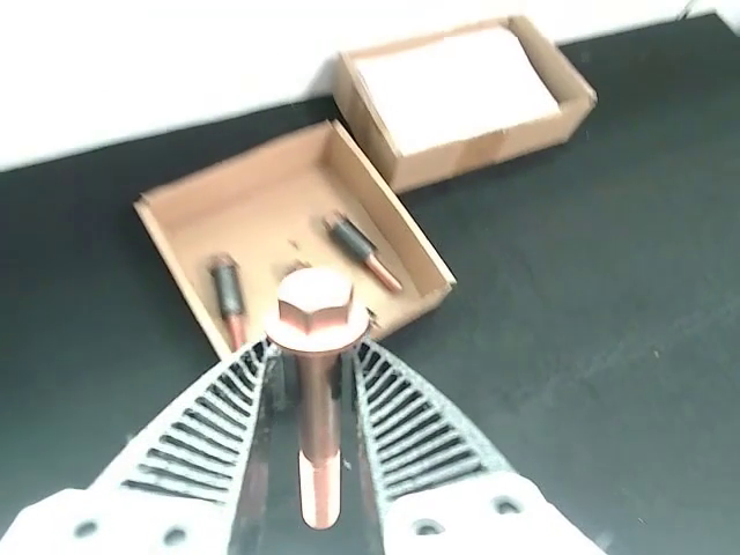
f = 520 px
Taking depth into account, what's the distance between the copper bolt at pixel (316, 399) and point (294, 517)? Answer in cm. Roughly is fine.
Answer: 24 cm
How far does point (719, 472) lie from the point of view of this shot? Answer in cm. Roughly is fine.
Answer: 39 cm
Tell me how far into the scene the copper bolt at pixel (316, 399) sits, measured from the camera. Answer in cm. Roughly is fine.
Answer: 13 cm
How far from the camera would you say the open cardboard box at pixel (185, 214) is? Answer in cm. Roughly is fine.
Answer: 41 cm
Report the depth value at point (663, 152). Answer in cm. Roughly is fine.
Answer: 53 cm
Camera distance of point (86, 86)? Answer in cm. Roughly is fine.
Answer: 40 cm
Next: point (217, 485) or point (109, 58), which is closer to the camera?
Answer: point (217, 485)
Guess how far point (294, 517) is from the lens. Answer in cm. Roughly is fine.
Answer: 33 cm
